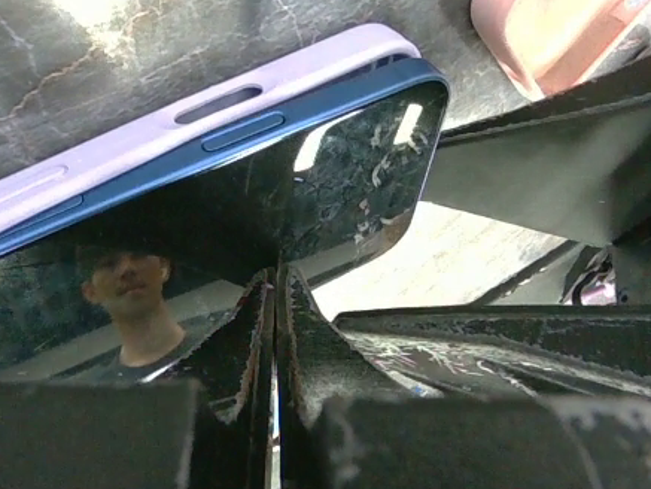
**please estimate depth for the spot at (484, 313)
1. 0.13 m 2. 0.06 m**
1

**Need to know the nearer one: the spot at (116, 57) or the spot at (116, 322).
1. the spot at (116, 57) 2. the spot at (116, 322)**
1

**What depth does the camera see the spot at (394, 230) at?
1. 0.17 m 2. 0.06 m 3. 0.30 m 4. 0.10 m**
1

**Distance from camera: which is greater, the spot at (265, 240) or the spot at (143, 254)?
1. the spot at (265, 240) 2. the spot at (143, 254)**
1

**Determine whether the spot at (398, 254) is positioned at a distance of less than 0.14 m from the camera.
1. Yes 2. No**
2

**How distant is the spot at (398, 254) from the spot at (116, 322)?
1. 0.06 m 2. 0.14 m**
2

